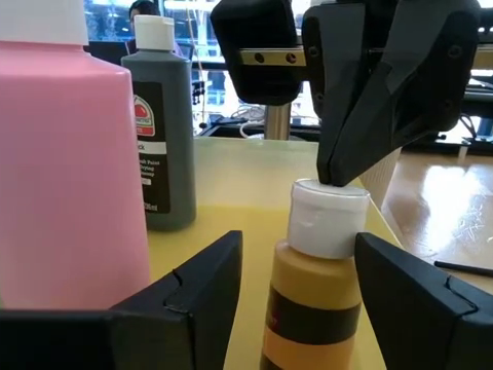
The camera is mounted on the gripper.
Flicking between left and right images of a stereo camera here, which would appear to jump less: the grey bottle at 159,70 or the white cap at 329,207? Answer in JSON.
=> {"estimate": "the grey bottle"}
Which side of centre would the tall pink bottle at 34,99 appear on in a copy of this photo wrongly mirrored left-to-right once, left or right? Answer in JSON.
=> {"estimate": "right"}
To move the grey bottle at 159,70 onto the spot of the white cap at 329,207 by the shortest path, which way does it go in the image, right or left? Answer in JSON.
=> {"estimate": "right"}
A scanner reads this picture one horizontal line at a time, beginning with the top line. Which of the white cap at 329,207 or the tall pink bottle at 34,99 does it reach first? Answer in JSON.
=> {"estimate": "the tall pink bottle"}
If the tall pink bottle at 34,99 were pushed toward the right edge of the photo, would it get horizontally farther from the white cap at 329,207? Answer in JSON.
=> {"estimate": "no"}
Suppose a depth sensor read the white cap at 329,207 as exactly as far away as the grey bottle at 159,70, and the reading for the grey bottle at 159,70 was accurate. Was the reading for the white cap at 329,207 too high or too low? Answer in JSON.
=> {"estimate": "too high"}
